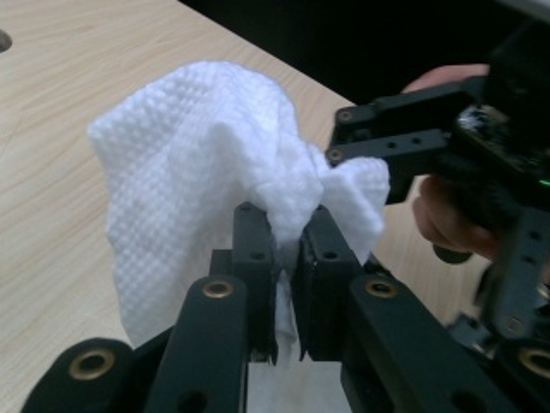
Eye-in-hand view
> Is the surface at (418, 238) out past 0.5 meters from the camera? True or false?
false
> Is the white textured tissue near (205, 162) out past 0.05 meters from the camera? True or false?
true
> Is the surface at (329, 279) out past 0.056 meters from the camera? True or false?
true
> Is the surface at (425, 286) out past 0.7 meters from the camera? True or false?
false
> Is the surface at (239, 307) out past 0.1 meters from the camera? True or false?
false
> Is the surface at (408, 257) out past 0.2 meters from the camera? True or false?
true
